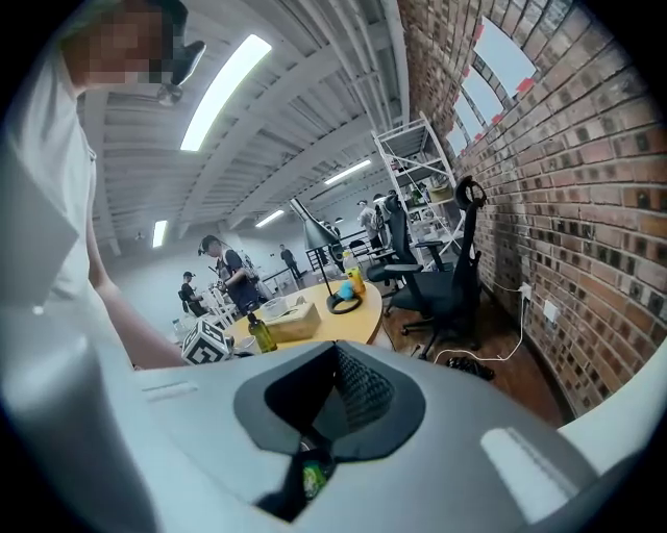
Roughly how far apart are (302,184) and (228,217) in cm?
262.2

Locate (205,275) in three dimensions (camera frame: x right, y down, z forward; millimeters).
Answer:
(-3621, 309, 3680)

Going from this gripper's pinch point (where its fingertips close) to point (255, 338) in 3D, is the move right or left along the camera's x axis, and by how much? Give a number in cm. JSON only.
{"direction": "left", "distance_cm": 22.8}

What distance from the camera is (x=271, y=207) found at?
185.00 inches

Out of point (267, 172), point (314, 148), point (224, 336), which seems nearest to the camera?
point (224, 336)

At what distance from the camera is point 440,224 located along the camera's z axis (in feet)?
5.184

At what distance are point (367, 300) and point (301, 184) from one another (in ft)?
14.380

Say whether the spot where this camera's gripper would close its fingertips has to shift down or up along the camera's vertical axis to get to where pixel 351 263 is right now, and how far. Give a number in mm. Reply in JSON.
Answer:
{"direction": "up", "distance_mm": 55}

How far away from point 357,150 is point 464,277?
3.823 meters

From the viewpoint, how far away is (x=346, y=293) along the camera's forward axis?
69.4 centimetres

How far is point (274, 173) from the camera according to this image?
341.3cm

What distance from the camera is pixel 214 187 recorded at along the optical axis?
2.777 metres

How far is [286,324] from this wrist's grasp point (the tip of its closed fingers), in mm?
461

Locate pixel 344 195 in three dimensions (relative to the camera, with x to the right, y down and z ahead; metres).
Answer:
(0.299, -2.055, 4.398)

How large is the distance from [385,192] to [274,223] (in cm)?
363.6

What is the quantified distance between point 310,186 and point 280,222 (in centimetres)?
149.8

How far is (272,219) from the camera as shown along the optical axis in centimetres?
482.7

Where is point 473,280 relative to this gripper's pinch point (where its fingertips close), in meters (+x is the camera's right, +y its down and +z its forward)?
(0.833, 0.043, 0.638)

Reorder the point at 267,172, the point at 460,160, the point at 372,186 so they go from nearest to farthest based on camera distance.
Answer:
the point at 460,160 → the point at 267,172 → the point at 372,186

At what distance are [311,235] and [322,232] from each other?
0.183 ft

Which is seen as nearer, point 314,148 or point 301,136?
point 301,136

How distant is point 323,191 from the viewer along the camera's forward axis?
430.2 cm

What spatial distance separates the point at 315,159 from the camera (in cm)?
301.3

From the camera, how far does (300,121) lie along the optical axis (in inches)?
82.27

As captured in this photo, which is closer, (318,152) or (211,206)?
(318,152)

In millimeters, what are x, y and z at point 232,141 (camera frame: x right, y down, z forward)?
(-1459, -1780, 1665)
